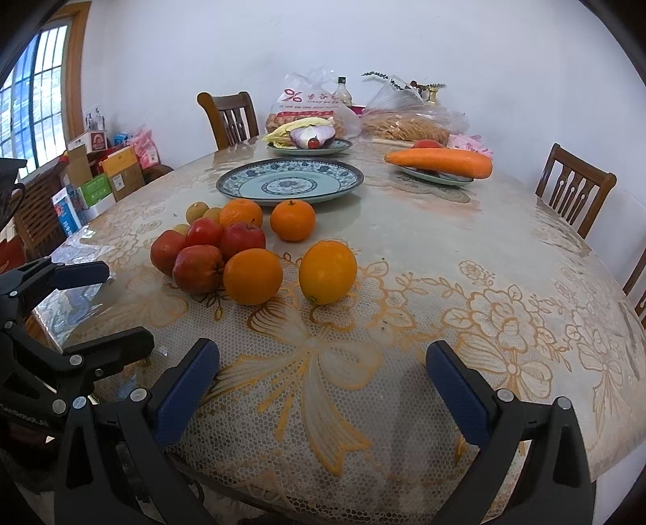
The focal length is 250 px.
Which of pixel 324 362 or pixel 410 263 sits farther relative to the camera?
pixel 410 263

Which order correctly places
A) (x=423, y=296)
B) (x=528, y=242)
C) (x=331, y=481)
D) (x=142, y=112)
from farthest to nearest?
(x=142, y=112) → (x=528, y=242) → (x=423, y=296) → (x=331, y=481)

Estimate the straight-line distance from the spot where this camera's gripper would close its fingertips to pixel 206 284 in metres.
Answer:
0.076

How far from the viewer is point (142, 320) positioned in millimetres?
126

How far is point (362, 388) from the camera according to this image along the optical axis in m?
0.103

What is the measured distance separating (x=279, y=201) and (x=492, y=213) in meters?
0.271

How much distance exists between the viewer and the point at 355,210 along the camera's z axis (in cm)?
24.7

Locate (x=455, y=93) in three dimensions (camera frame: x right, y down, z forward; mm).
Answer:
(664, -901, 881)

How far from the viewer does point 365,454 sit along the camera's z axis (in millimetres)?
78

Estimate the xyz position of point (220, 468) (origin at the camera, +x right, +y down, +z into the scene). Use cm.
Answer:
(-4.1, 7.9, 6.9)

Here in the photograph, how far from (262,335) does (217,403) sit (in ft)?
0.144

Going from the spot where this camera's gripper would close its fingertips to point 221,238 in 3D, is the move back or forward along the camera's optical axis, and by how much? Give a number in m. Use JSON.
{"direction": "forward", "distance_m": 0.024}

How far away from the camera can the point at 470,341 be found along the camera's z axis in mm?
121

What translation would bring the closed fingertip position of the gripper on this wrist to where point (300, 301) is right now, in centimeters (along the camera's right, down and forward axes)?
(-1.5, -1.9, 1.7)

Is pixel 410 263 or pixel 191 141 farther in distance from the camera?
pixel 191 141

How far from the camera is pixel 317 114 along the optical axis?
1.910ft

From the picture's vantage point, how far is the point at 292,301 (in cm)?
14.5

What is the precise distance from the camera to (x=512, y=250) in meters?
0.201

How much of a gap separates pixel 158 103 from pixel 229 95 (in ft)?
1.983

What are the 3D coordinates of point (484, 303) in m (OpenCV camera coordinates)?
(0.110, 0.022, 0.144)

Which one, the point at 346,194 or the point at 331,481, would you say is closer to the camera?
the point at 331,481

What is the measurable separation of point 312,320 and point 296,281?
0.034 meters

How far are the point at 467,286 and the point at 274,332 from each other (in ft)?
0.446

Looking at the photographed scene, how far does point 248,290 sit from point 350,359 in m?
0.062

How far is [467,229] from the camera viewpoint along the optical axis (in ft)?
0.748

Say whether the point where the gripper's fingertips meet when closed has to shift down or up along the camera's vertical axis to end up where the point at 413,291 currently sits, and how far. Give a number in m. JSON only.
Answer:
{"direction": "up", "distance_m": 0.023}

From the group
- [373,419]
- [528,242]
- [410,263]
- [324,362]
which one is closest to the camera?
[373,419]
